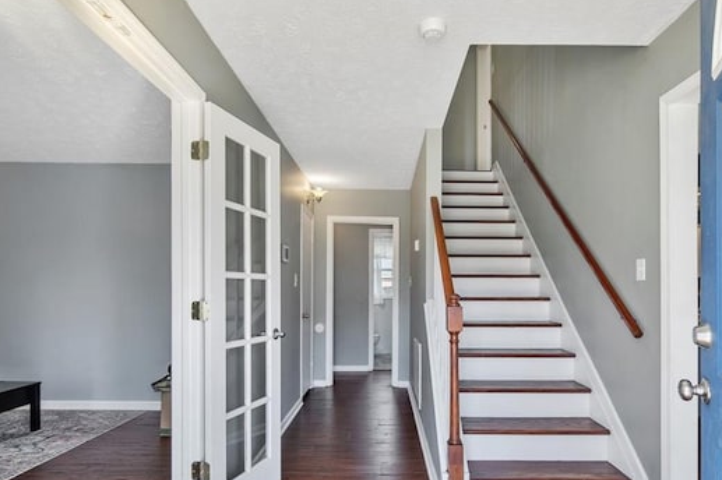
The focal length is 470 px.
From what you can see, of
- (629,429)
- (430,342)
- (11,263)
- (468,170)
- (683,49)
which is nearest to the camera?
(683,49)

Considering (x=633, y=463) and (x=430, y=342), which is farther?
(x=430, y=342)

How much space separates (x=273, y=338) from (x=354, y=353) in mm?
3763

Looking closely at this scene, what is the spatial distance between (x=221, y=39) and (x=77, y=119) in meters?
2.11

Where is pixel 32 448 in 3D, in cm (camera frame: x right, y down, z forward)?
(-227, 145, 339)

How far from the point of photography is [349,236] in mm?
6448

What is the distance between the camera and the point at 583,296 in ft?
9.33

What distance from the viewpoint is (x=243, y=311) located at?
2427mm

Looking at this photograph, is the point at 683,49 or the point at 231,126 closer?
the point at 683,49

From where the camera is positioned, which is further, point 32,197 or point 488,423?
point 32,197

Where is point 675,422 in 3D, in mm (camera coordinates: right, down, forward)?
(1345, 780, 1925)

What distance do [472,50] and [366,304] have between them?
3595 mm

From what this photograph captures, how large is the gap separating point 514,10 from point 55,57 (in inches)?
95.7

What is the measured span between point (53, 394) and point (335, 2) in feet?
14.3

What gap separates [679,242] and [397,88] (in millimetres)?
1585

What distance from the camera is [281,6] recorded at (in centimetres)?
189

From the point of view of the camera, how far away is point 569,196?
3162mm

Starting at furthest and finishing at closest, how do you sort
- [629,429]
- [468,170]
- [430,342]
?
[468,170] > [430,342] > [629,429]

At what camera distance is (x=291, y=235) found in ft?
13.8

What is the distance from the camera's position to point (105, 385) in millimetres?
4411

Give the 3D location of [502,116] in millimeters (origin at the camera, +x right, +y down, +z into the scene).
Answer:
(1550, -1349, 5145)

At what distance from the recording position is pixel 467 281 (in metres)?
3.56

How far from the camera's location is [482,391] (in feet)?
8.82
